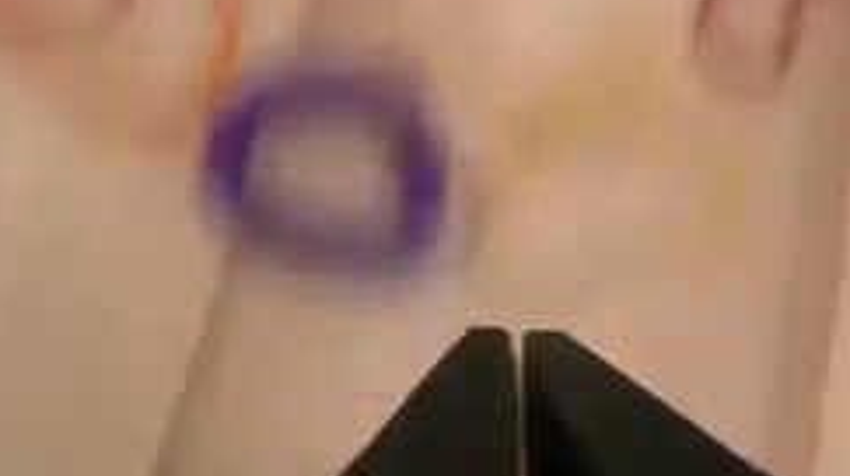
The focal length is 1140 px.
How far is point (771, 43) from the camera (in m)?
0.28
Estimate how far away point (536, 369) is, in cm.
9.5
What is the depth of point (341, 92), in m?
0.26
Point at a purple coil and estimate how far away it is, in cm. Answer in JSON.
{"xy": [330, 162], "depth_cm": 25.1}
